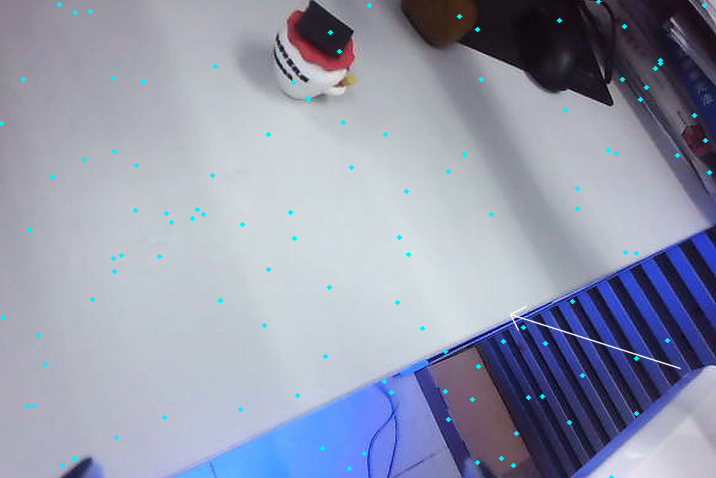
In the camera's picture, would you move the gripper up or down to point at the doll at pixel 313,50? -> up
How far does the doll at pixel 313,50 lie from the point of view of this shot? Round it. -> about 37 centimeters
